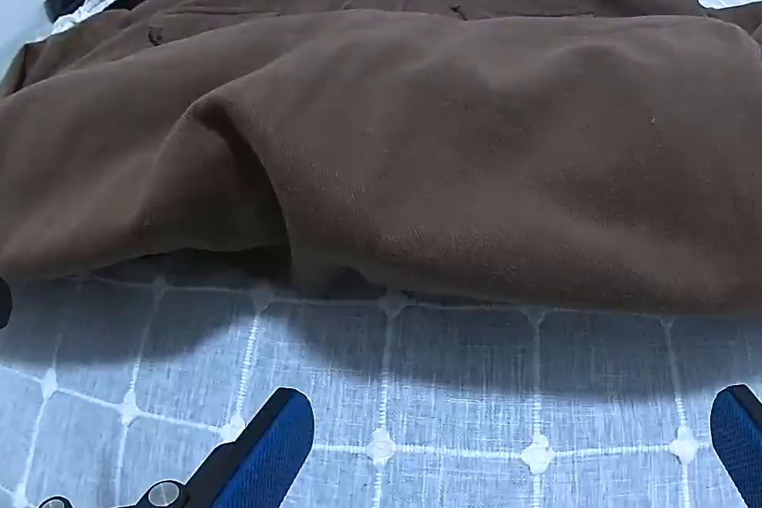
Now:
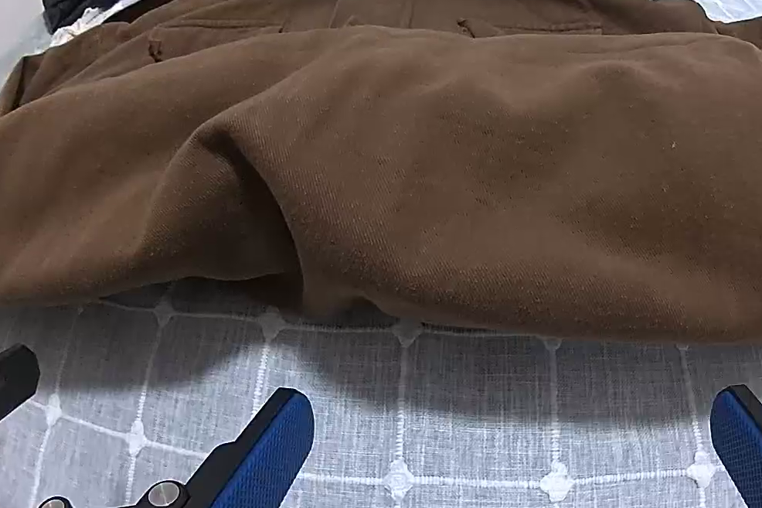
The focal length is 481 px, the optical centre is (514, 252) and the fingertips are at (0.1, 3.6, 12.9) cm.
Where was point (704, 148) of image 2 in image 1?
[683, 124]
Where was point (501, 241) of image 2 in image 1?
[478, 210]
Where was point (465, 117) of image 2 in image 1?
[449, 93]
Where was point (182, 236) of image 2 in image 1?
[177, 208]
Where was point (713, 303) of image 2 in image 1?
[690, 273]
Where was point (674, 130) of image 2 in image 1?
[654, 106]
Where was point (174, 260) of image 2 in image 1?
[168, 232]
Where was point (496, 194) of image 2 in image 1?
[475, 166]
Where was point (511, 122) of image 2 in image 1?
[493, 98]
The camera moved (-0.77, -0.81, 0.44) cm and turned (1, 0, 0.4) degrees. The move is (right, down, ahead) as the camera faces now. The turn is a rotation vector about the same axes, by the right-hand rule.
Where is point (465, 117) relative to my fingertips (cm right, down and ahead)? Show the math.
Match in image 1: (449, 93)
Lens distortion: too large to triangulate
Depth by eye ≈ 17.3 cm
Right of the camera = (x - centre x) * depth / focal length = (465 - 514) * 17.3 / 481 = -1.8 cm
Down from the camera = (y - centre y) * depth / focal length = (117 - 252) * 17.3 / 481 = -4.9 cm
Offset = (right, down, depth) - fingertips = (-1.8, -4.9, 17.3) - (0.1, 3.6, 12.9) = (-1.9, -8.5, 4.4) cm
If I closed now, would that point be between the fingertips? no
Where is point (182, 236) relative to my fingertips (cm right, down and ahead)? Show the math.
Match in image 1: (177, 208)
Lens distortion: too large to triangulate
Depth by eye ≈ 15.7 cm
Right of the camera ≈ -13.1 cm
Down from the camera ≈ -0.6 cm
Offset = (right, down, depth) - fingertips = (-13.1, -0.6, 15.7) - (0.1, 3.6, 12.9) = (-13.2, -4.2, 2.8) cm
If I closed now, would that point be between the fingertips? no
